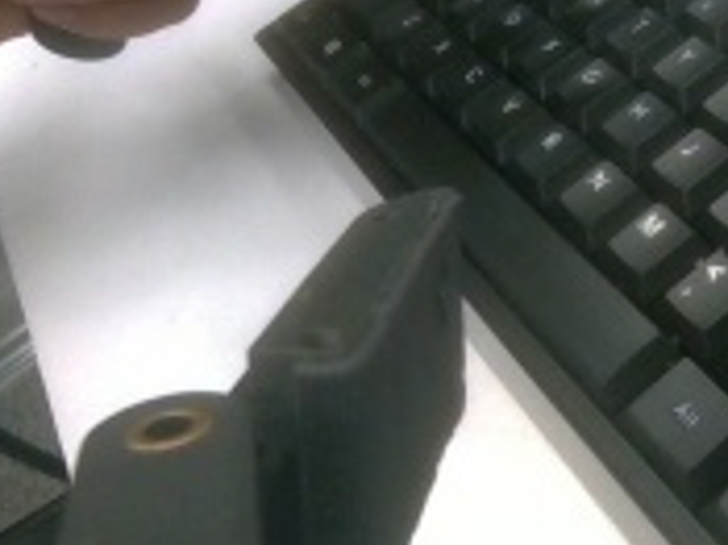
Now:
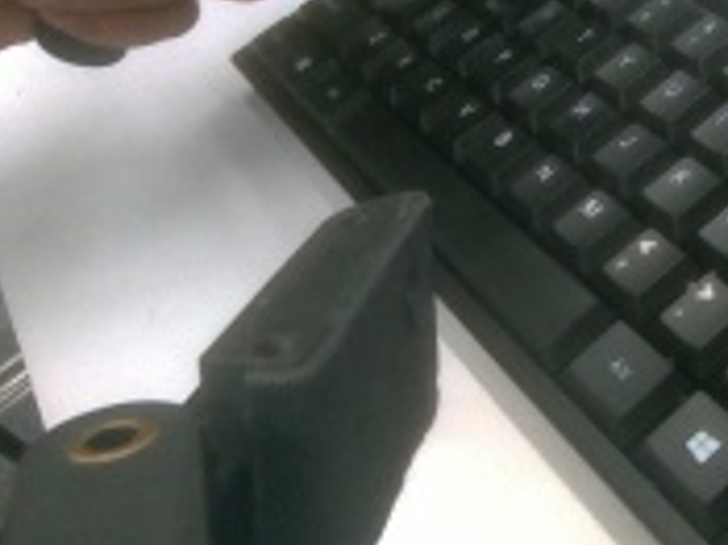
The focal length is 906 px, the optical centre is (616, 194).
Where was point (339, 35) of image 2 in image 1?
[370, 15]
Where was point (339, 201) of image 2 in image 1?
[368, 196]
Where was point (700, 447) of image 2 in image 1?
out of view
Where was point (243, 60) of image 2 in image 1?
[266, 39]
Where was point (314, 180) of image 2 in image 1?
[340, 172]
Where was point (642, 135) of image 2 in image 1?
[707, 142]
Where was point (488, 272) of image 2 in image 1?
[536, 292]
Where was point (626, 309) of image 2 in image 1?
[690, 342]
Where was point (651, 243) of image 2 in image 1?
[719, 268]
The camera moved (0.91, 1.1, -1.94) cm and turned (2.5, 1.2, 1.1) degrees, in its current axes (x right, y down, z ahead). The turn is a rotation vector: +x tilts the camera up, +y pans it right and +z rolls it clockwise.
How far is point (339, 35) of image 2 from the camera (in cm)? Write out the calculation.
Match in image 1: (370, 15)
Lens distortion: small
Corrected for the turn = (370, 15) rotated by (-2.5, -1.2, -1.1) degrees = (348, 60)
Shift in y = 60 - 35 = 25 px
Pixels from centre = 60 - 194 = -134 px
Depth = (focal length × move down - pixels from centre × move ahead) / shift = (906 × 1.1 - (-134) × (-1.94)) / 25 = (996.6 - 259.96) / 25 = 736.64 / 25 = 29.5 cm
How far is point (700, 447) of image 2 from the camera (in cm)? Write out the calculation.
Match in image 1: out of view, so can't triangulate
Estimated depth ≈ 15.9 cm
